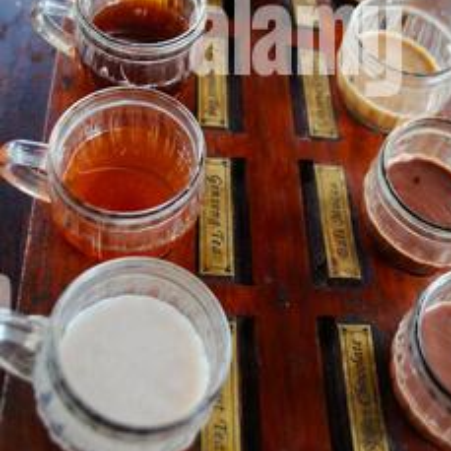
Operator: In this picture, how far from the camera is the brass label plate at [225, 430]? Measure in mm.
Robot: 519 millimetres
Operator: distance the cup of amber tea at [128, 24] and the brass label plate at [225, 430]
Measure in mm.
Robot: 198 millimetres
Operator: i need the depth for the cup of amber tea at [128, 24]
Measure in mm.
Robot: 622 millimetres
